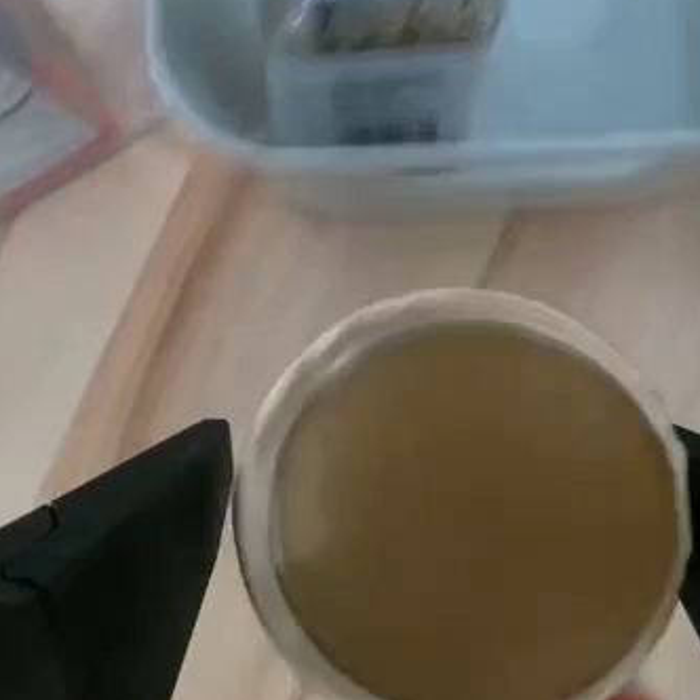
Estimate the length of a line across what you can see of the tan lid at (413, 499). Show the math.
True span: about 6.1 cm
Edges: (230, 499), (690, 499)
Span in pixels = 690 - 230 = 460 px
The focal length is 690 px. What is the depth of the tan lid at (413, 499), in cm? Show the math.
Depth = focal length * true span / span in pixels = 690 * 6.1 / 460 = 9.2 cm
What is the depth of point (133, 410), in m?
0.202
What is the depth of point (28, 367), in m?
0.203
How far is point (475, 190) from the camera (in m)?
0.173
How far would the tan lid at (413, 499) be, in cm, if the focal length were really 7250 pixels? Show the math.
Depth = focal length * true span / span in pixels = 7250 * 6.1 / 460 = 96.1 cm
